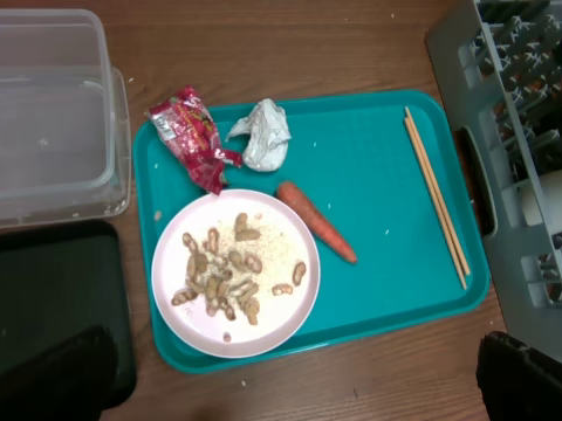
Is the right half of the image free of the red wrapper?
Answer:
yes
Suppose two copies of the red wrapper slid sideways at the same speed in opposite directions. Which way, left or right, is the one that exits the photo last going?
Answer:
right
